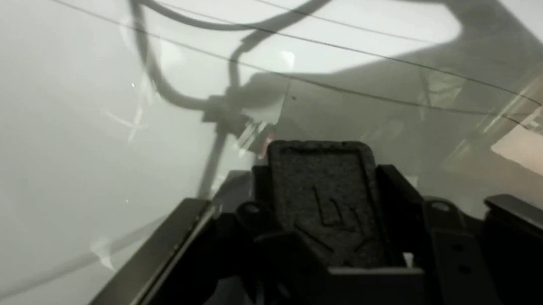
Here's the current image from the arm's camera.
Prompt: Which is closer: the spot at [160, 269], the spot at [344, 179]?
Response: The spot at [160, 269]

Prompt: Say the depth of the spot at [418, 277]. Measure in cm.
Response: Approx. 9.6 cm

Prompt: In this picture, how far from the camera is the spot at [25, 55], in cm?
Response: Approx. 27.0 cm

